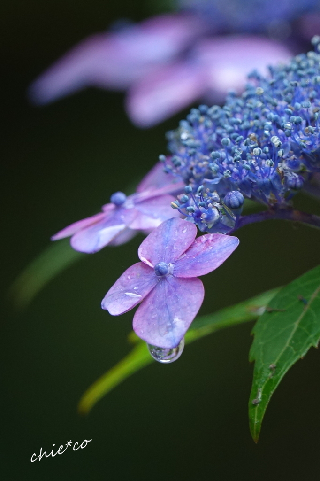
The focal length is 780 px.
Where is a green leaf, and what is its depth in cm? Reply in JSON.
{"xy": [192, 335], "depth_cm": 20.2}
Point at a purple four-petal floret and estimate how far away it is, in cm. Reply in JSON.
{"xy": [168, 281], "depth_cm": 16.0}
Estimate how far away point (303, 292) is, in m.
0.179
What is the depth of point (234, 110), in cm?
19.1
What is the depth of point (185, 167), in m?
0.191
